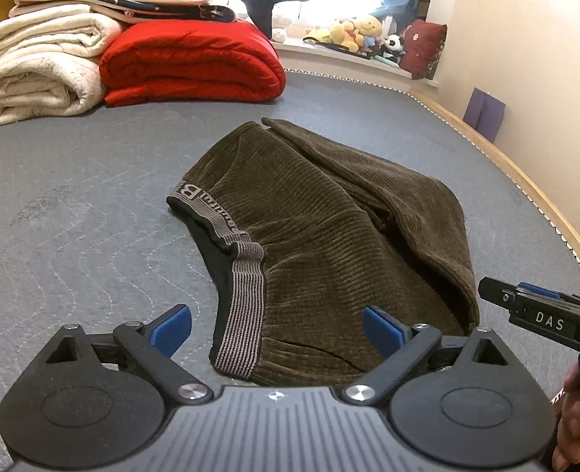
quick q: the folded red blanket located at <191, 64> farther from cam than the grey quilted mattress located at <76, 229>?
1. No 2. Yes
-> 2. Yes
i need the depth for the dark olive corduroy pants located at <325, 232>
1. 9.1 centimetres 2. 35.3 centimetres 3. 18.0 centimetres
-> 2. 35.3 centimetres
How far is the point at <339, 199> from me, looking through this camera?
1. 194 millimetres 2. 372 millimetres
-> 2. 372 millimetres
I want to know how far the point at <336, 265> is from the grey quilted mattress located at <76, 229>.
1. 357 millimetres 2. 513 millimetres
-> 1. 357 millimetres
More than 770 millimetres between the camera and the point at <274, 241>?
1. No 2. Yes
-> 1. No
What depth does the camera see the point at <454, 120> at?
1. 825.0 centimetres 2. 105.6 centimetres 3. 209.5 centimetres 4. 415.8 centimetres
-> 2. 105.6 centimetres
